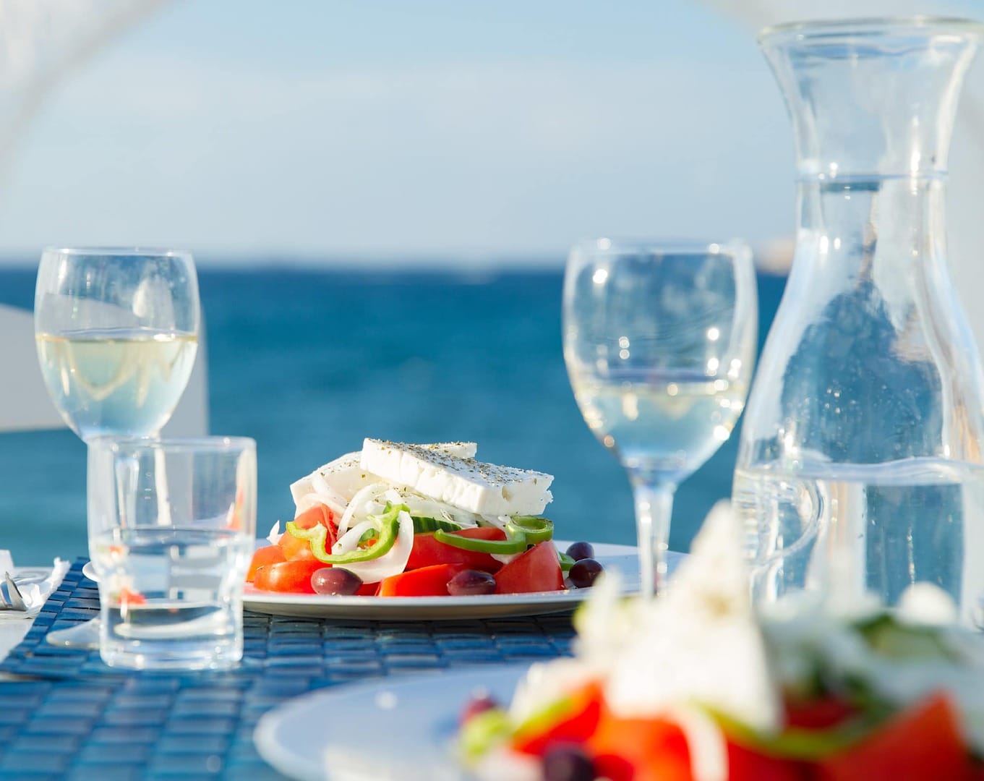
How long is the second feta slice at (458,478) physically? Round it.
9 cm
